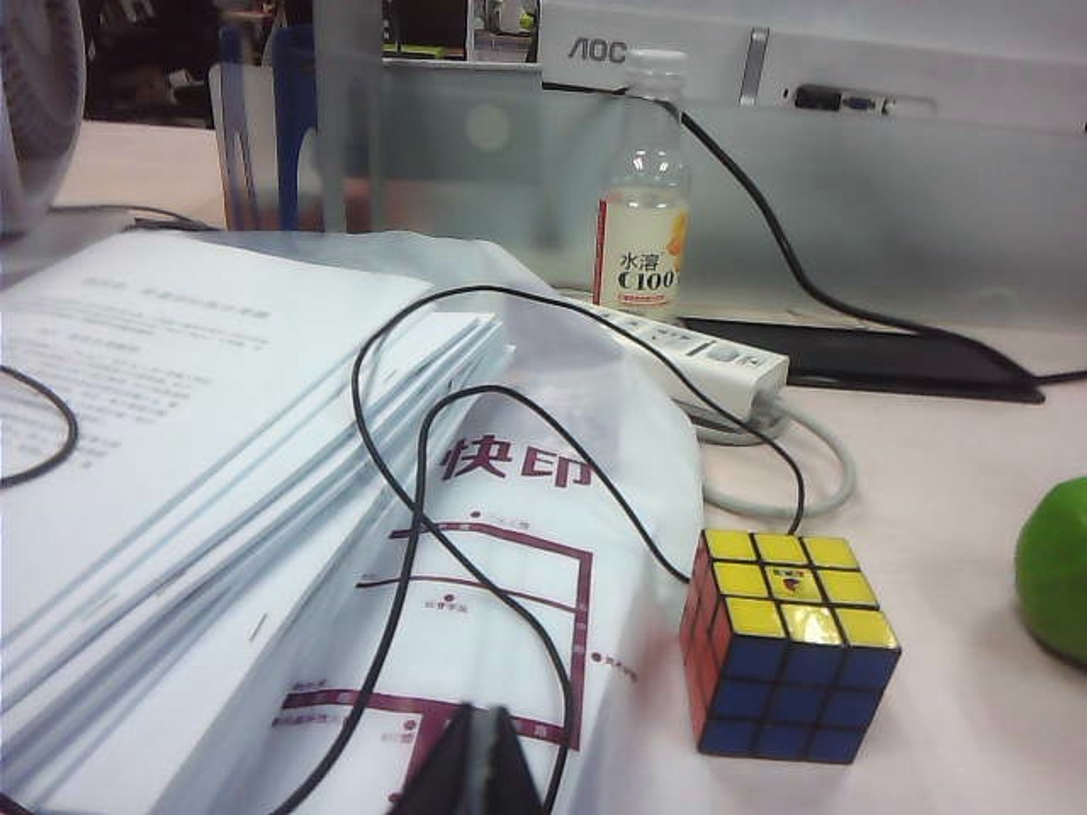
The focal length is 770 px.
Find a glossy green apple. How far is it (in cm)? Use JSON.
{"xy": [1050, 552], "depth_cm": 32.0}
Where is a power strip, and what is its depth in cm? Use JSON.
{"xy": [741, 377], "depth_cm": 45.5}
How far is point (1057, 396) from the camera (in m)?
0.57
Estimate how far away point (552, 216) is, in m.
0.65
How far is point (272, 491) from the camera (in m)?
0.27
